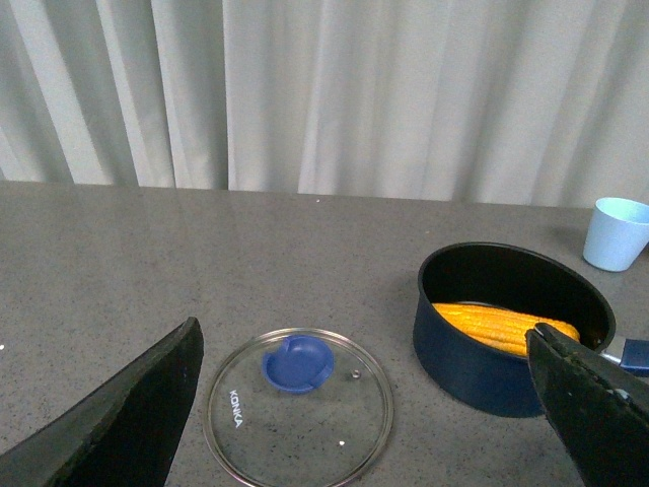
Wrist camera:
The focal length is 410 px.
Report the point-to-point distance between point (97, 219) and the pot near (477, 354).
It comes to 60.5 cm.
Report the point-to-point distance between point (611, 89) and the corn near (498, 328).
It comes to 50.4 cm.
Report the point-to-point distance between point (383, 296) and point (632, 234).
It comes to 33.1 cm.
